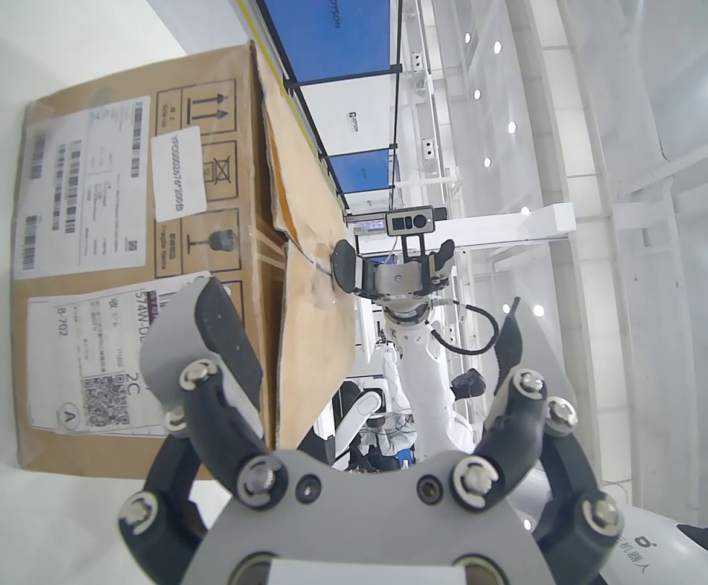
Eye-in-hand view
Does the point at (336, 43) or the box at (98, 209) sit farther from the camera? That would be the point at (336, 43).
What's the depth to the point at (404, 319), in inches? It's roughly 15.7 inches from the lens.
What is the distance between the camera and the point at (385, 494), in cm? About 6.0 centimetres from the camera.
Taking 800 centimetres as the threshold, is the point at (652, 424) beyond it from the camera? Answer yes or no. No
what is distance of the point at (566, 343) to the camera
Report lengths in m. Around 4.843 metres.
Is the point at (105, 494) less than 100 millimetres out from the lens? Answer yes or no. No
